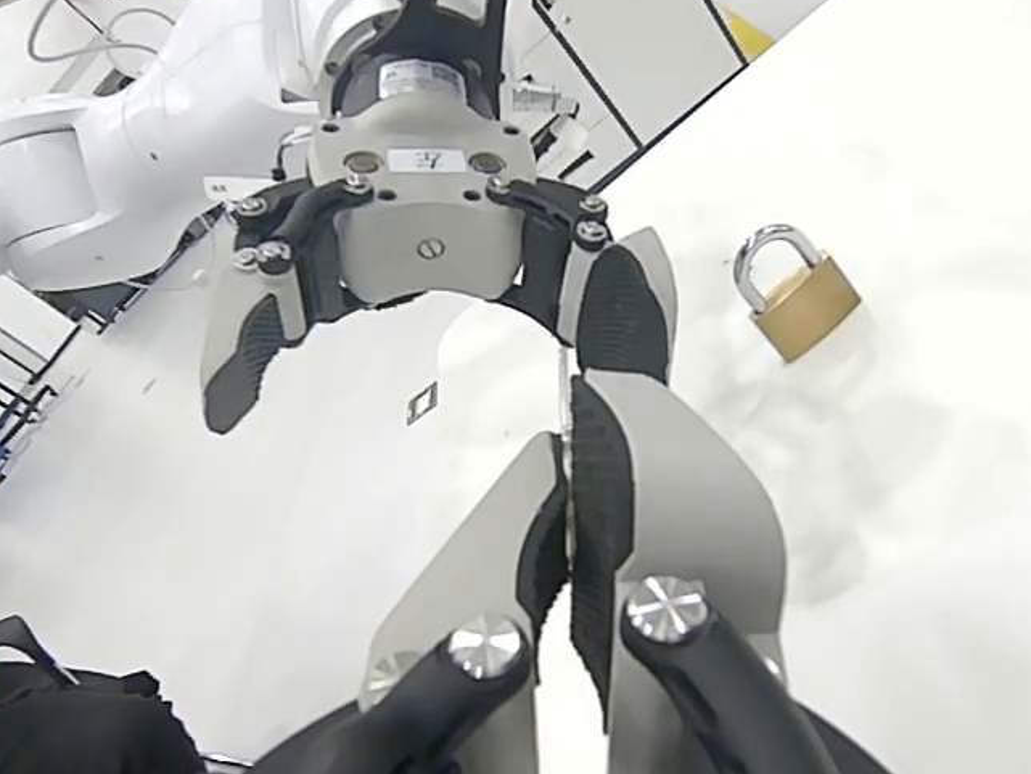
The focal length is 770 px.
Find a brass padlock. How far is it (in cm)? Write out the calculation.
Pixel: (816, 298)
Endpoints: (753, 314), (827, 255)
Span in the image = √((827 − 753)² + (314 − 255)²) = 95 px
Physical span ≈ 4.2 cm
Depth = focal length × physical span / span in the image = 770 × 4.2 / 95 = 34.0 cm
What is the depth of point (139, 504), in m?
3.838
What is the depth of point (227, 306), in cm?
21.1
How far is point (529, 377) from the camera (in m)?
0.528
